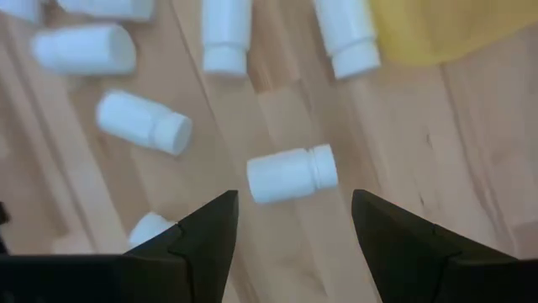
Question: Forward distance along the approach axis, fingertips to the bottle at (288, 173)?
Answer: 9.8cm

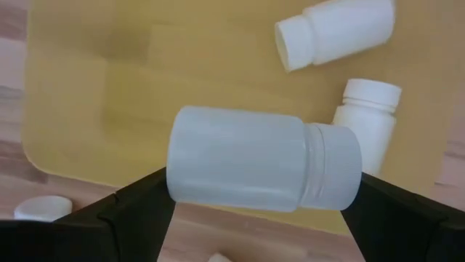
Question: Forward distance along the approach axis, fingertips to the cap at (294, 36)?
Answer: 6.9cm

